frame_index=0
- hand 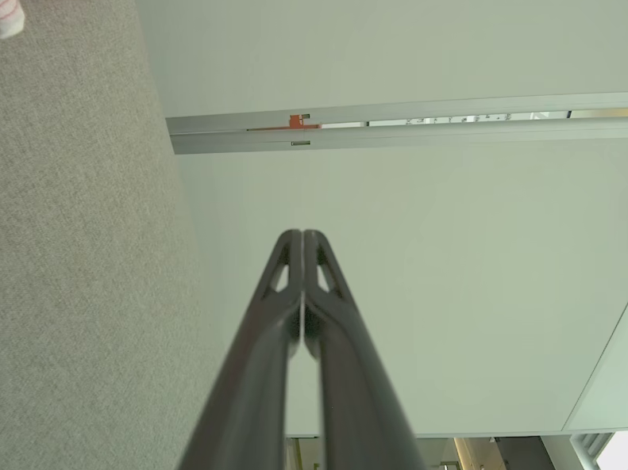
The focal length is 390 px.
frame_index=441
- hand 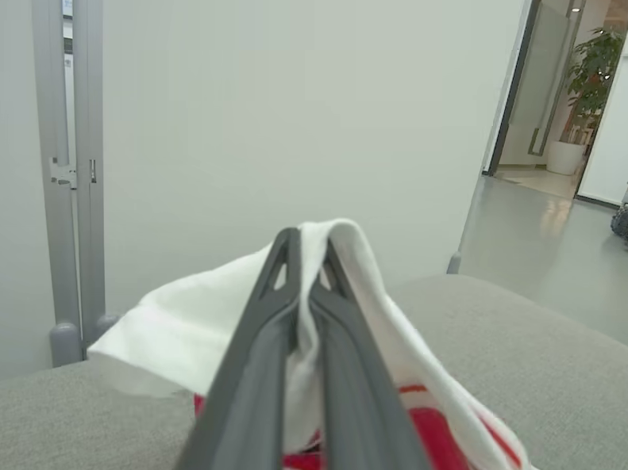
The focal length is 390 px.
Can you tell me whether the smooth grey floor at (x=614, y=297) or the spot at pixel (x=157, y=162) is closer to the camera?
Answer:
spot at pixel (x=157, y=162)
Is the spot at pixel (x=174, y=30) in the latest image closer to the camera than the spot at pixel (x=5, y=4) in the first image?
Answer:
no
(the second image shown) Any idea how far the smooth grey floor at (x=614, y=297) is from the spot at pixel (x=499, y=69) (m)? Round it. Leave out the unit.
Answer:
1.52
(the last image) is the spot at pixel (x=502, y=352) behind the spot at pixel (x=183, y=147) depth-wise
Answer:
no
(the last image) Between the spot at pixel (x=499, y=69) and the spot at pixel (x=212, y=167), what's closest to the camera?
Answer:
spot at pixel (x=212, y=167)
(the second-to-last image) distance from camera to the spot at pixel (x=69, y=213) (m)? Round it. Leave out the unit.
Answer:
0.21
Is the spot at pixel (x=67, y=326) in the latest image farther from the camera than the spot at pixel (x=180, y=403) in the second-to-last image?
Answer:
yes
